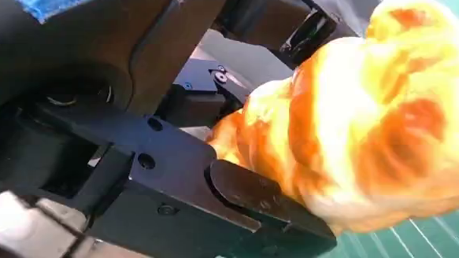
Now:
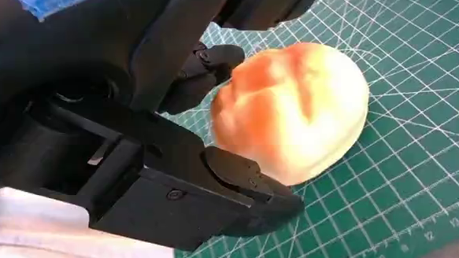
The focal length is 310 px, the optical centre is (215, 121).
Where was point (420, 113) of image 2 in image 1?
out of view
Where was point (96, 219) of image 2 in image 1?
on the gripper
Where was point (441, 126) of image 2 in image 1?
out of view
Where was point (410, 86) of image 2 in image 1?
out of view
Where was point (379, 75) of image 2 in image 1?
out of view
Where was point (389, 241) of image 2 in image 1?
out of view
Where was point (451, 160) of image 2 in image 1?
out of view
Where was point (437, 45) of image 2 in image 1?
out of view
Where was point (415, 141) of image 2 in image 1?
out of view
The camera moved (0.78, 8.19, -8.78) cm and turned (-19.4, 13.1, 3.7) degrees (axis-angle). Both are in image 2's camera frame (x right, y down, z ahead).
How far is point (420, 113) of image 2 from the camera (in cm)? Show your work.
Match in image 1: out of view, so can't triangulate
Estimated depth ≈ 13.5 cm
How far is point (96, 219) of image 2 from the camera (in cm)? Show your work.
Match in image 1: it moves with the camera, so can't triangulate
Estimated depth ≈ 7.0 cm
